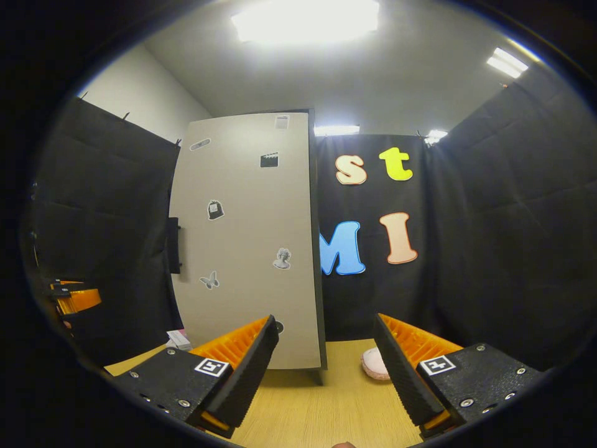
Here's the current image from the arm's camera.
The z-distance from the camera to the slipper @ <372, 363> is 41.9 centimetres.
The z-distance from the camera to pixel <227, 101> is 198.9 centimetres.
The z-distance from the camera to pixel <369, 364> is 41.4 centimetres.
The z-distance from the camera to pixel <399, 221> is 90.3 centimetres.
